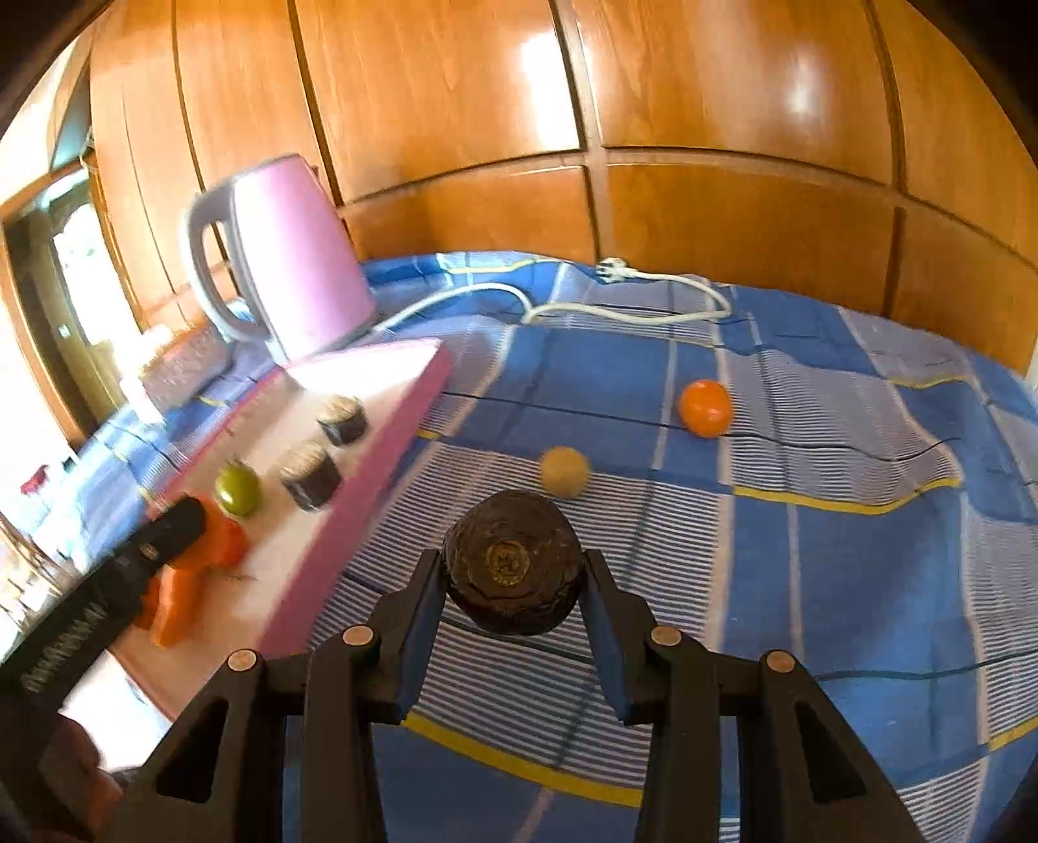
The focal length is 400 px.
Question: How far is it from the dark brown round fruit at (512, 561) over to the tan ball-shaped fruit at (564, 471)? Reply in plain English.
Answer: That's roughly 96 millimetres.

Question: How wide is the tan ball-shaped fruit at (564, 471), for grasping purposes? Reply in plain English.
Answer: It measures about 26 millimetres.

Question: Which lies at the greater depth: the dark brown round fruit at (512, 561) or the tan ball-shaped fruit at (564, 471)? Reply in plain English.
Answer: That would be the tan ball-shaped fruit.

